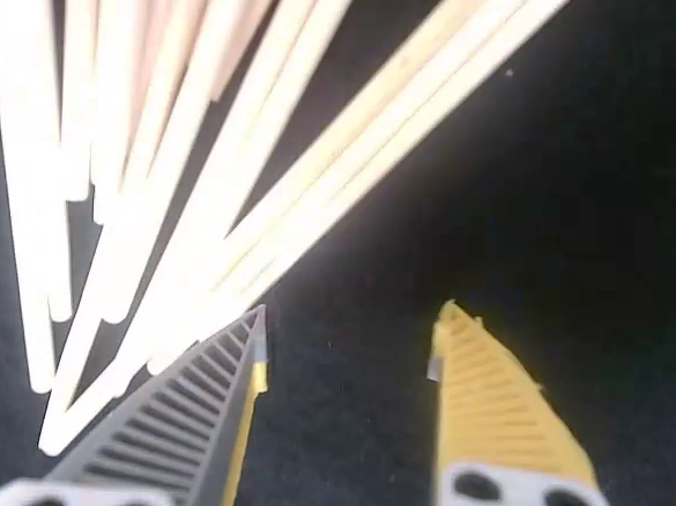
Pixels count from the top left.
Q: Is the point at <163, 165> less than 16 cm from the camera? True or false?
A: True.
Q: need distance the point at <550, 6> to the point at <163, 165>
A: 8.9 cm.
Q: The point at <284, 460>: less than 10 cm from camera? True or false?
A: False.
